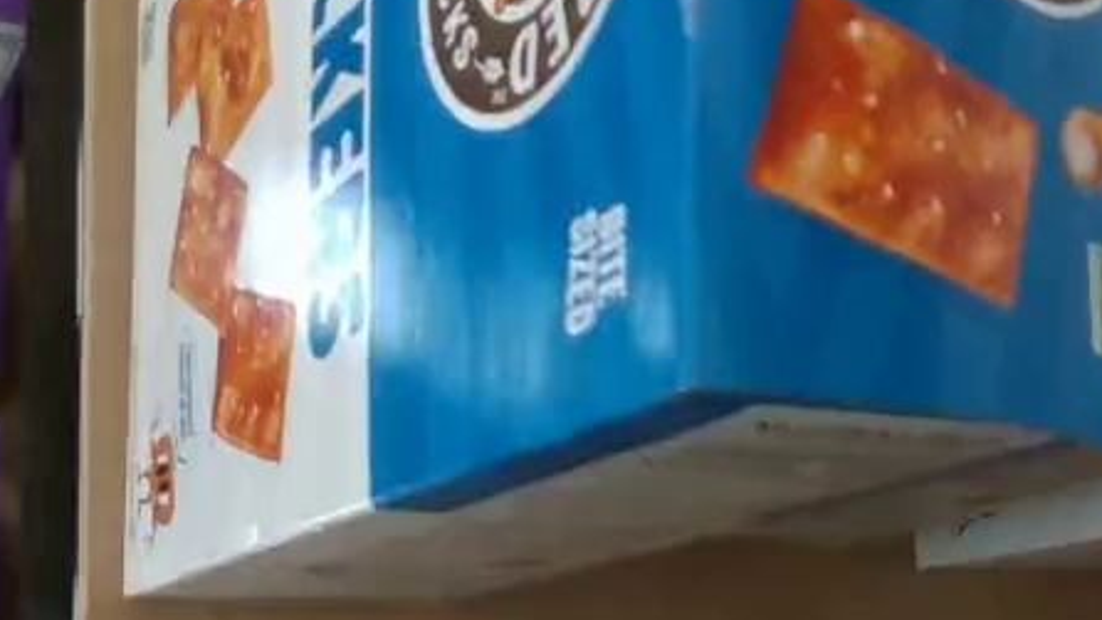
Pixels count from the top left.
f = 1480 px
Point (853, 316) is 216 mm above the shelf.
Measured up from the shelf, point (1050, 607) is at 0 mm.
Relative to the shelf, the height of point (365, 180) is 132 mm.
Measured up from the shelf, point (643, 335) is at 204 mm.
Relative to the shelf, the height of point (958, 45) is 218 mm.
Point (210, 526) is 61 mm above the shelf.
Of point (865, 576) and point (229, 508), point (865, 576) is lower.
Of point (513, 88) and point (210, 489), point (210, 489) is lower.
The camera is 327 mm above the shelf.
